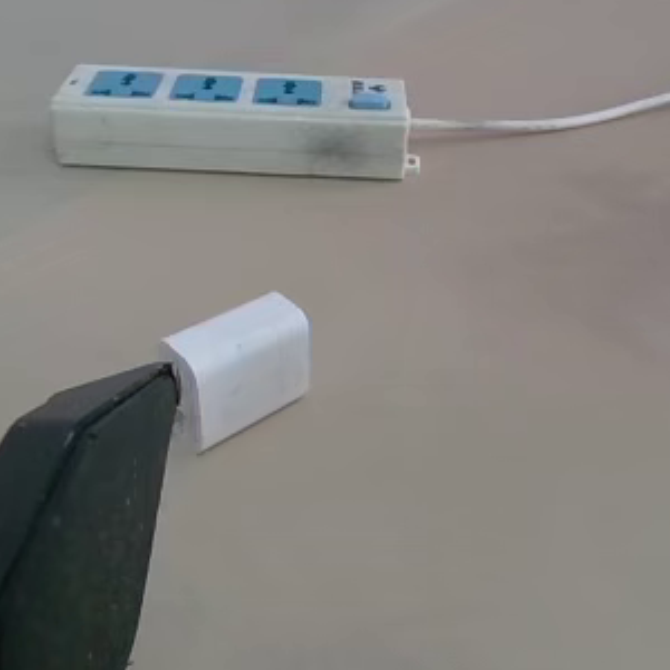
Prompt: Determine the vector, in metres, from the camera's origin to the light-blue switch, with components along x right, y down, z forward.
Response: -0.095, -0.125, 0.435

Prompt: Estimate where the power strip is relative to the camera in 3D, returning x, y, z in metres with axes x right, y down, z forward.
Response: -0.126, -0.106, 0.414

